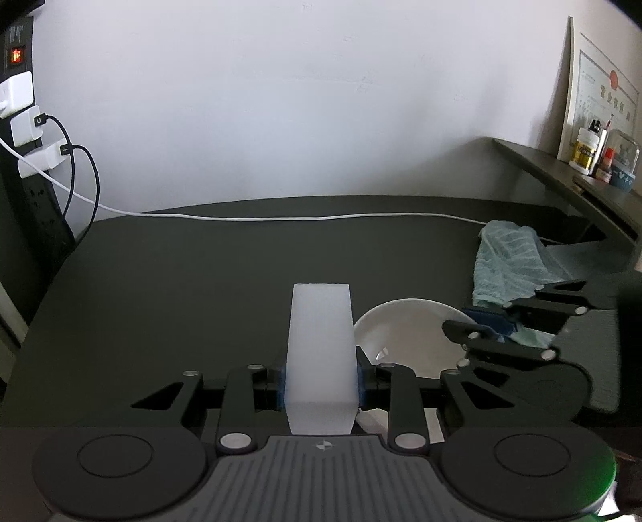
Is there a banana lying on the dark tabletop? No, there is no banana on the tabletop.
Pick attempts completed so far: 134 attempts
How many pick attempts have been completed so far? So far, 134 pick attempts have been completed.
Tell me how far it is between the white bowl seen at x=401, y=337 and the crumpled light-blue cloth seen at x=505, y=261. Give it in cm. Tell me briefly. 23.8 centimetres
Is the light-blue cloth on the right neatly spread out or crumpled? The light-blue cloth is crumpled.
Between the raised shelf seen at x=562, y=172 and the white sponge block seen at x=321, y=333, how far is it in cm? Tell me briefly. Around 48.6 centimetres.
what is distance of the raised shelf seen at x=562, y=172 to the camera
Give it in cm. Tell me briefly. The raised shelf seen at x=562, y=172 sits about 34.8 centimetres away.
Measure the straight-line distance from the spot at x=372, y=274 to the spot at x=137, y=164. Give it in cm. Tell me briefly. Estimated: 37.0 centimetres.
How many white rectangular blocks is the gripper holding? The gripper is holding one white block.
